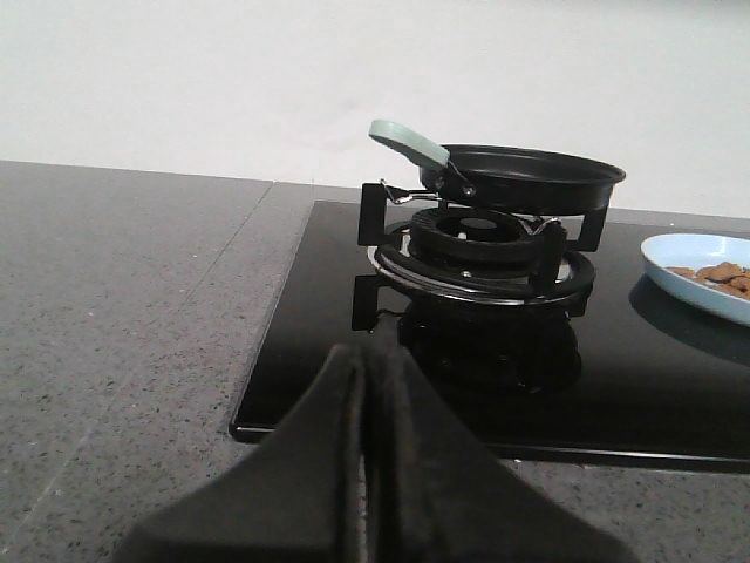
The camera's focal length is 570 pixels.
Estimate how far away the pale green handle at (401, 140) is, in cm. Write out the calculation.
True size ≈ 5.7 cm
Edges: (372, 124), (446, 165)
Size in pixels = √((446 - 372)² + (165 - 124)²) = 85 px
Depth = focal length × true size / size in pixels = 570 × 5.7 / 85 = 38.2 cm
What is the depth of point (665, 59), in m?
0.685
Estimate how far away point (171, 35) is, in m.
0.669
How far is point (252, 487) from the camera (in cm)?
6.6
